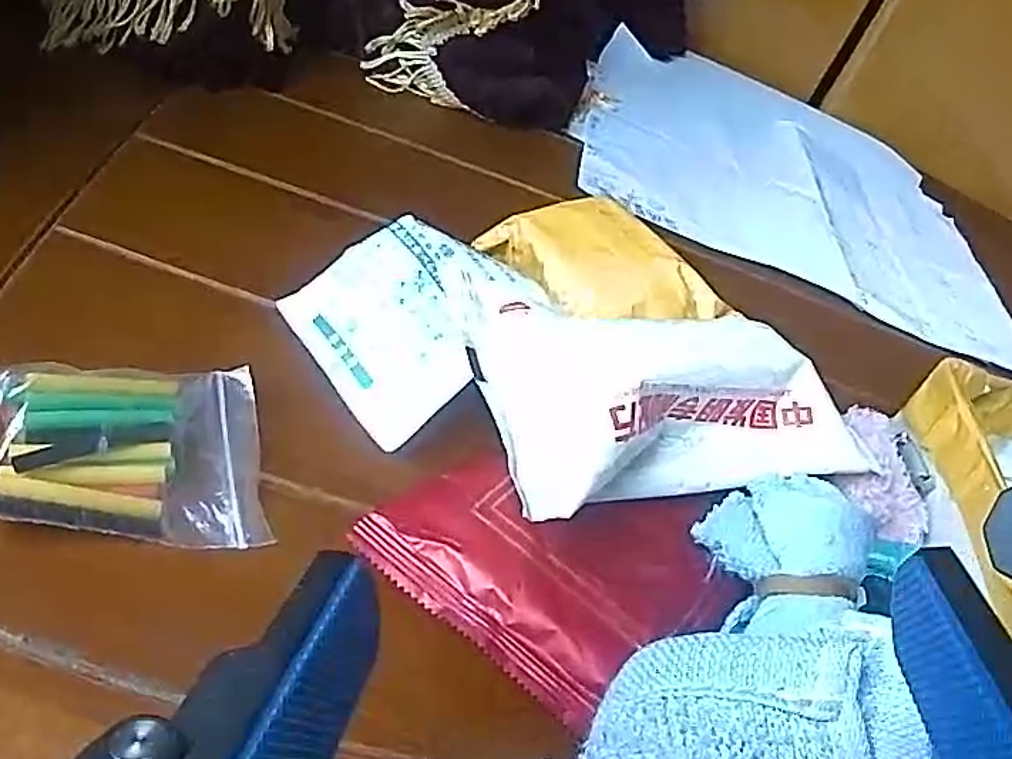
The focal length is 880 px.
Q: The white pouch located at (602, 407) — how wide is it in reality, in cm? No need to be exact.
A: 4 cm.
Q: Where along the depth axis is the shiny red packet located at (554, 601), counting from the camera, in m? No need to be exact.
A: 0.19 m.
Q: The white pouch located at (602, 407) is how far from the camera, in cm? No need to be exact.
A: 19 cm.
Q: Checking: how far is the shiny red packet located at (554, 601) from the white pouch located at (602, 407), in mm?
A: 45 mm.
